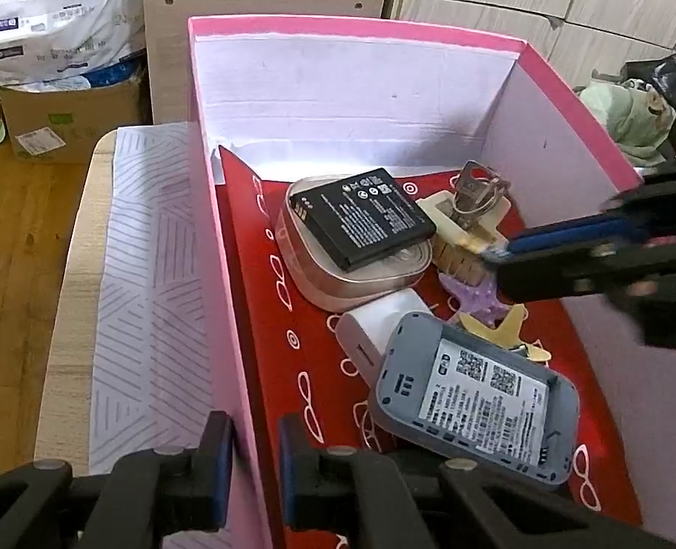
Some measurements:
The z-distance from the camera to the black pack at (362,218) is 288 millimetres.
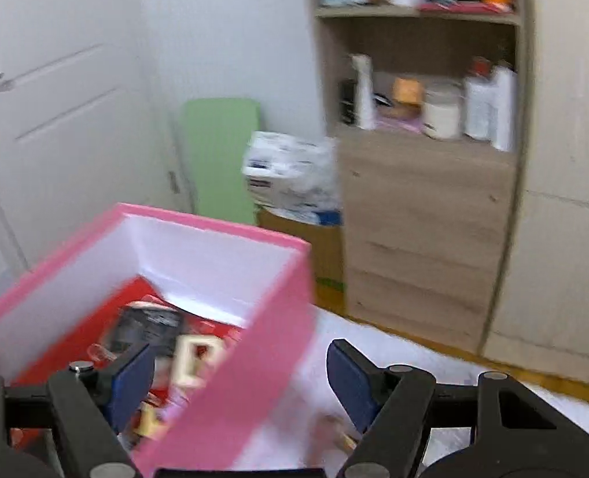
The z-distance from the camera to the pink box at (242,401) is 278 millimetres.
